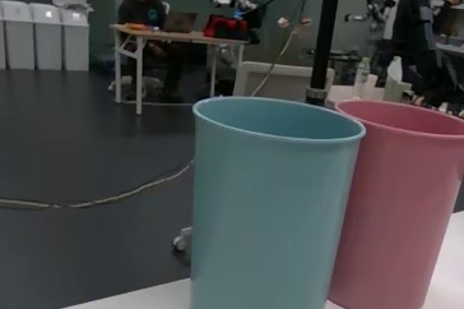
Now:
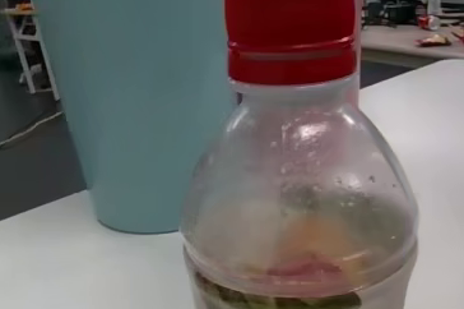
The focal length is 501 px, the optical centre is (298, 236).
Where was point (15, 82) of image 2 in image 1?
[105, 88]
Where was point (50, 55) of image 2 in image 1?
[200, 193]
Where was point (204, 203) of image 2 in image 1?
out of view
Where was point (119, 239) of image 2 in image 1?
out of view
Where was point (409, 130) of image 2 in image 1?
out of view
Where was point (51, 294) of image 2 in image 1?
out of view
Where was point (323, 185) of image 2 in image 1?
out of view
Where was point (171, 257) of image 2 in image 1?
out of view
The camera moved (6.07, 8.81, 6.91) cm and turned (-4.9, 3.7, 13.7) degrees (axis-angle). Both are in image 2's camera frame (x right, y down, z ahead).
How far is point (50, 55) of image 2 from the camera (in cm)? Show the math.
Match in image 1: (200, 193)
Lens distortion: small
With the camera's turn undone = (200, 193) rotated by (4.9, -3.7, -13.7) degrees = (152, 178)
Shift in y = 178 - 55 = 123 px
Pixels from centre = 178 - 236 = -58 px
Depth = (focal length * move down - pixels from centre * move ahead) / shift = (501 * 8.81 - (-58) * 6.91) / 123 = (4413.81 - (-400.78)) / 123 = 4814.59 / 123 = 39.1 cm
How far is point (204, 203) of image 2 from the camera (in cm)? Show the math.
Match in image 1: out of view, so can't triangulate
Estimated depth ≈ 12.6 cm
